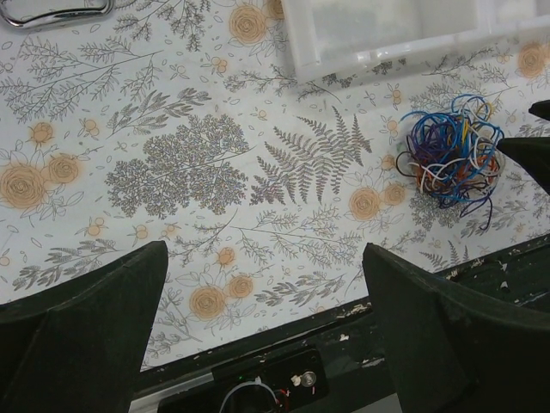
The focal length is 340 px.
Input: How far must the arm move sideways so the gripper is aligned with the white tray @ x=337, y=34, in centimeters? Just the number. Use signs: + is left.
Output: -7.6
Input: Would a 50 centimetres advance of the TCP along its approach vector fall short of the white tray?
Output: nope
